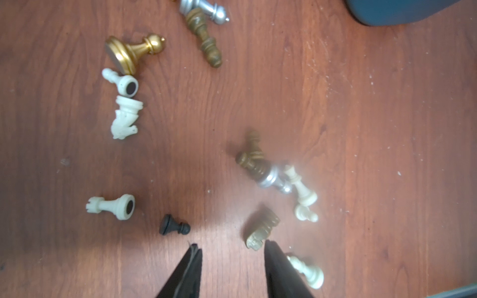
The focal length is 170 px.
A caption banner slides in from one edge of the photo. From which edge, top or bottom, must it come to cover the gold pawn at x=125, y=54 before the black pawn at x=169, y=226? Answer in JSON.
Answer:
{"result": "top"}
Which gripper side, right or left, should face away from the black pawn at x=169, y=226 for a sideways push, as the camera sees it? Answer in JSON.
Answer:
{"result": "right"}
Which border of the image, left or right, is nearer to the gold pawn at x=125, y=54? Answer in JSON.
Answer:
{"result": "left"}
